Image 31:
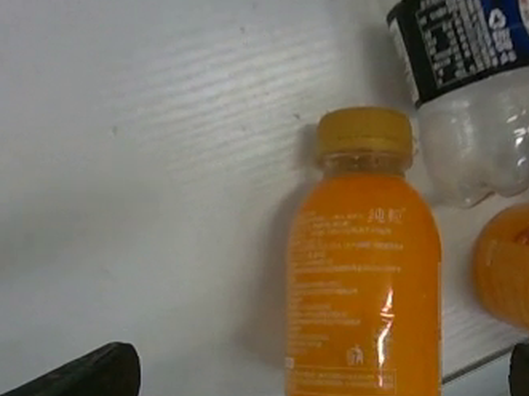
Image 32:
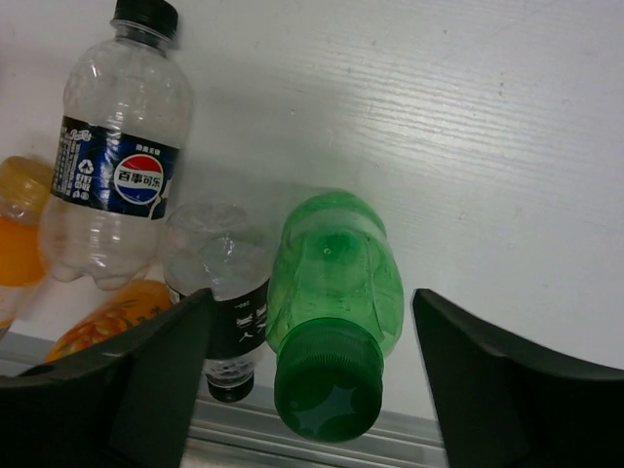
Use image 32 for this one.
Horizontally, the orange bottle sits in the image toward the left.
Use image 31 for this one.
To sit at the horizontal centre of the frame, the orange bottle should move left.
